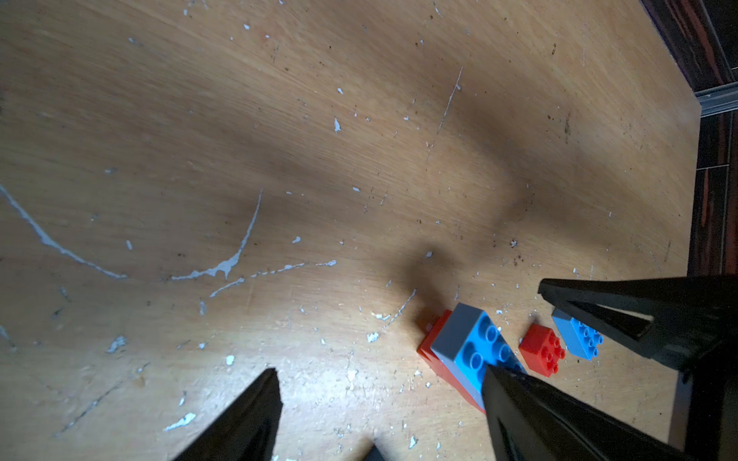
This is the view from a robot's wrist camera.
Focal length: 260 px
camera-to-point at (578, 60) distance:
305 mm
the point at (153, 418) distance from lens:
122 mm
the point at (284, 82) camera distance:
147 mm
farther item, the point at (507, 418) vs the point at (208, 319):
the point at (208, 319)
